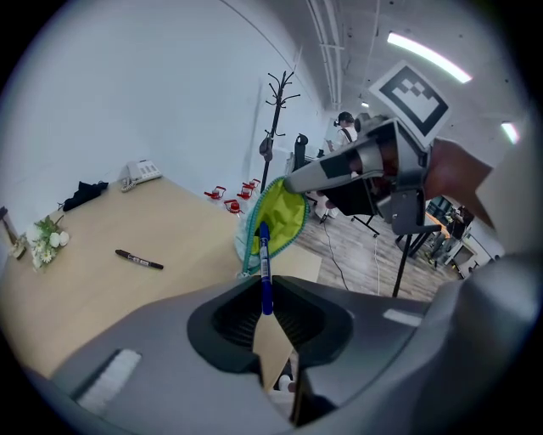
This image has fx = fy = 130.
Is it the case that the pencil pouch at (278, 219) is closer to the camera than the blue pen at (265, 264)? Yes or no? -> no
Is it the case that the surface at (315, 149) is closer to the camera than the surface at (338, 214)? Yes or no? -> no
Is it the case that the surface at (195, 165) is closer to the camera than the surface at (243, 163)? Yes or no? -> yes
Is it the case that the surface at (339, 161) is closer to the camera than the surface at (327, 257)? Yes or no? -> yes
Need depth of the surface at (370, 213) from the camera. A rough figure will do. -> 15 cm
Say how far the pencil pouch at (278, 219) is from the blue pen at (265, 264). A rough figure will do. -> 7 cm
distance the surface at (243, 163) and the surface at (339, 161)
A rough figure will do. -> 144 cm
